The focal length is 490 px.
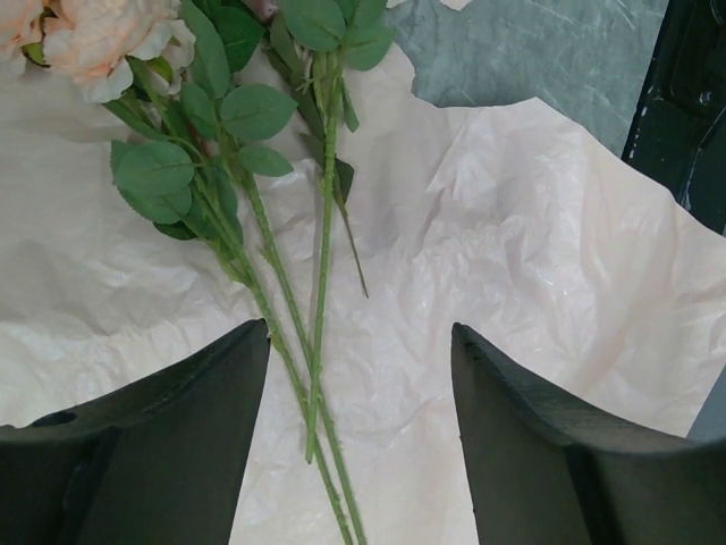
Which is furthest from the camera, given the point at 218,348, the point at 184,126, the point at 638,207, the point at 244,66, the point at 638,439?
the point at 638,207

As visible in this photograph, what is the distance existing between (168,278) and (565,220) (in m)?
0.27

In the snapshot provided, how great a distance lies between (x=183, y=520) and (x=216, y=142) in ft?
0.81

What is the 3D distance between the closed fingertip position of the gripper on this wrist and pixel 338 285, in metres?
0.19

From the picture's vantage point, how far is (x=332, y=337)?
1.113 feet

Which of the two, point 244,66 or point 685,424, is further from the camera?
point 685,424

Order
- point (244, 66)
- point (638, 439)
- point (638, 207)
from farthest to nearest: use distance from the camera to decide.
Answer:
point (638, 207) > point (244, 66) > point (638, 439)

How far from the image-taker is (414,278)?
0.34 meters

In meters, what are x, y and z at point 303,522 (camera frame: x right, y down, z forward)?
(-0.041, 0.174, 0.340)

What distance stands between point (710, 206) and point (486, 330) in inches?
9.58

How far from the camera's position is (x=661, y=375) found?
37.5 centimetres

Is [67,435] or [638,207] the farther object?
[638,207]

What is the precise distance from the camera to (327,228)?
330 mm

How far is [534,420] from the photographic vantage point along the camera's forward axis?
0.249 feet

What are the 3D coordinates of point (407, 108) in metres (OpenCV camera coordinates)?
(0.032, -0.115, 0.342)

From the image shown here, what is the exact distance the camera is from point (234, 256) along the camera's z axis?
0.31 m

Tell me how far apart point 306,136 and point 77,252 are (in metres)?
0.16

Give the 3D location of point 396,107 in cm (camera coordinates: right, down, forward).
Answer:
(2.4, -11.5, 34.1)

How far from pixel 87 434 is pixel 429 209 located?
0.962ft

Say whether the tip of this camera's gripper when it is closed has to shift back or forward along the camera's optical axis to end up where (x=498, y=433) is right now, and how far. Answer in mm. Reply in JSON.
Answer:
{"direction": "back", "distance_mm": 59}

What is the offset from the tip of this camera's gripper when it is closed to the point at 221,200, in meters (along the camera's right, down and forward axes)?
(-0.085, -0.063, 0.155)

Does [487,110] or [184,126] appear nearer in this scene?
[184,126]

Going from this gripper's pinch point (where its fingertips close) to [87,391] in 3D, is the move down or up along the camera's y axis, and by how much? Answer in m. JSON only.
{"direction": "down", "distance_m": 0.053}

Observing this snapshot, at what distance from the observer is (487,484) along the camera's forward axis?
0.325 feet

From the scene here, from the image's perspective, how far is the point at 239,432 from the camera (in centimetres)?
12.2

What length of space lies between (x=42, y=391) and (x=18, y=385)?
12 millimetres

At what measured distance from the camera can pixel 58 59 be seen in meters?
0.24
